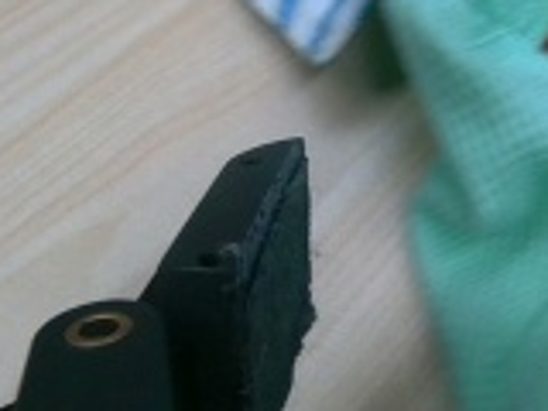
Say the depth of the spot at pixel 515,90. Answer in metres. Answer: 0.134 m.
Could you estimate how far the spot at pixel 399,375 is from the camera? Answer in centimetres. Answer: 14.4 cm.
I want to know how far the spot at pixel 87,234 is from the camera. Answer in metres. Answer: 0.164 m.
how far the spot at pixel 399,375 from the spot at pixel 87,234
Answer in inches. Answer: 2.8 in.
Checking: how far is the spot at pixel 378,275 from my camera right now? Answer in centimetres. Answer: 15.2 cm.
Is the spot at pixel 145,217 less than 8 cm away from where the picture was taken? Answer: No.
